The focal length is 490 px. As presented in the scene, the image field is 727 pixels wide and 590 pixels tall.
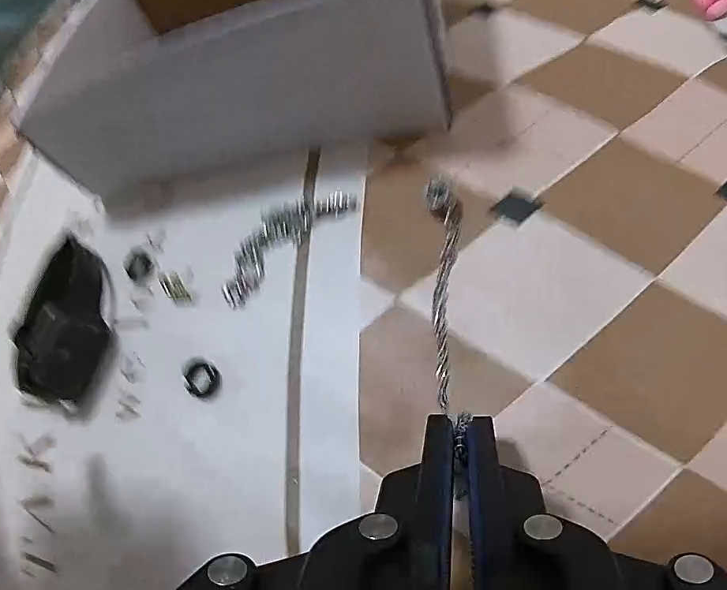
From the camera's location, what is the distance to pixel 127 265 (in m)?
0.202

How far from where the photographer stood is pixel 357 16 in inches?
5.09

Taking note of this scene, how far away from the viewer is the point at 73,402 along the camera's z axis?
0.184 meters

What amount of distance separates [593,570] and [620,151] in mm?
149

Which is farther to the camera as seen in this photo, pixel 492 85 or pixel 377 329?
pixel 492 85

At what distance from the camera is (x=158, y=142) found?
182 millimetres

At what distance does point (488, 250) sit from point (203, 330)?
107mm

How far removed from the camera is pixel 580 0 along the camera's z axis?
192 millimetres

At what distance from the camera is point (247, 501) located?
14.7cm

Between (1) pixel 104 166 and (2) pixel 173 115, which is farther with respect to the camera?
(1) pixel 104 166

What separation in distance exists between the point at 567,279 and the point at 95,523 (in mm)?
201

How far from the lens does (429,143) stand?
0.585 ft

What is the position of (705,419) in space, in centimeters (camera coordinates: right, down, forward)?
(9.8, 3.7, 11.3)

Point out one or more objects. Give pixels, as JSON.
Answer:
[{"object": "silver chain", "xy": [444, 291]}]

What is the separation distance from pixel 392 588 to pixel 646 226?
13.6cm

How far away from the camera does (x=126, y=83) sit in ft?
0.487

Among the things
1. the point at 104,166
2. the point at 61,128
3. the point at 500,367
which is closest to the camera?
the point at 500,367

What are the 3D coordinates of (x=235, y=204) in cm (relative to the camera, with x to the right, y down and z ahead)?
(-5.4, -3.7, 19.5)
